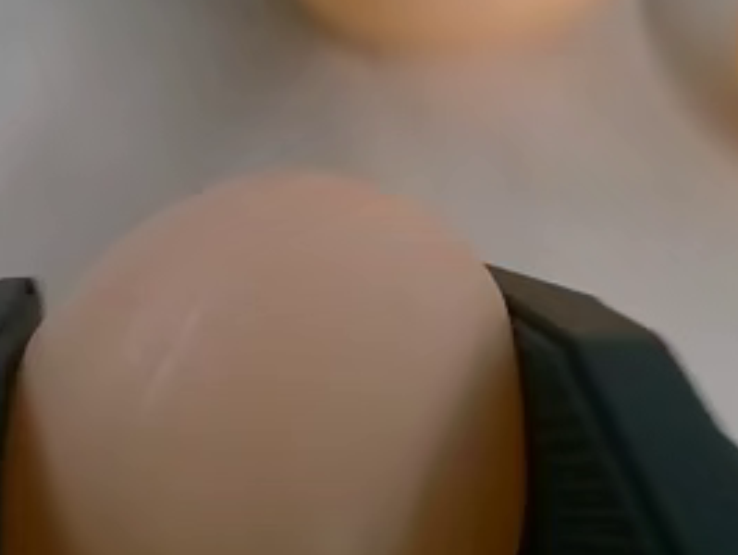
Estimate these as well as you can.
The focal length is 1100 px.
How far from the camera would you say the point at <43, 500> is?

74mm.

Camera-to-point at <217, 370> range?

76mm.

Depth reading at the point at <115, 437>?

74mm.

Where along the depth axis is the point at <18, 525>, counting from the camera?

74mm.

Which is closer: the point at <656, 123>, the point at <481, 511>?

The point at <481, 511>.

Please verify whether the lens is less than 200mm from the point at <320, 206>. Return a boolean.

True

